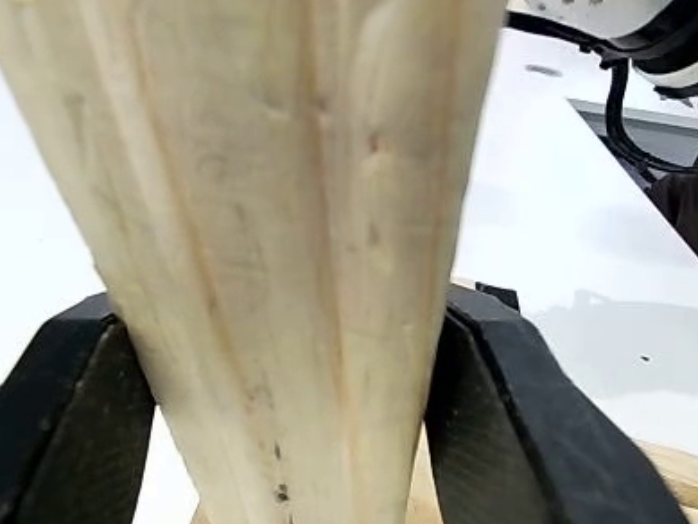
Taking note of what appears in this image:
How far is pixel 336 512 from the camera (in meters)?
0.087

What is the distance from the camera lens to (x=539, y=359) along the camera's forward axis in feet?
0.223

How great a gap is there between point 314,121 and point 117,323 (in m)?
0.040

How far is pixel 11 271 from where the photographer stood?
29.8cm

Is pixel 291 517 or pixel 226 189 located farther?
pixel 291 517

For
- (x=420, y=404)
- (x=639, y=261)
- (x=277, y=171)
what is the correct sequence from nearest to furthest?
(x=277, y=171) → (x=420, y=404) → (x=639, y=261)

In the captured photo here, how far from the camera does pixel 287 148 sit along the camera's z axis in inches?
2.00

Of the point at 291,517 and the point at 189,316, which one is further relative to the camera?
the point at 291,517

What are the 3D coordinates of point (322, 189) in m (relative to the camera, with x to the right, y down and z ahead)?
(-0.003, -0.007, 0.053)

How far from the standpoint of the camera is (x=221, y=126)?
0.162 feet

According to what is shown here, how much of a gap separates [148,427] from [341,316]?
3.8 cm

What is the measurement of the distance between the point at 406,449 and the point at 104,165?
57mm

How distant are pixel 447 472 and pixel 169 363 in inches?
1.64

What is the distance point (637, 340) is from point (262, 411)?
1.167 ft

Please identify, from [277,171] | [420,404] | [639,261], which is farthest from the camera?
[639,261]

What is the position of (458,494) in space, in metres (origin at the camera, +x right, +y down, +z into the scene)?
(0.014, 0.031, 0.075)

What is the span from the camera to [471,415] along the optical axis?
6.9 centimetres

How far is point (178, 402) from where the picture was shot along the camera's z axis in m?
0.077

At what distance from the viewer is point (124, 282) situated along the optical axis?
0.207ft

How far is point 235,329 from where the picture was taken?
0.063 m

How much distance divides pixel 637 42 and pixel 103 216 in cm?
29.5

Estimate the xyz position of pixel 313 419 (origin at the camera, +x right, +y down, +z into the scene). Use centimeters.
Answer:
(-0.5, 2.1, 7.3)
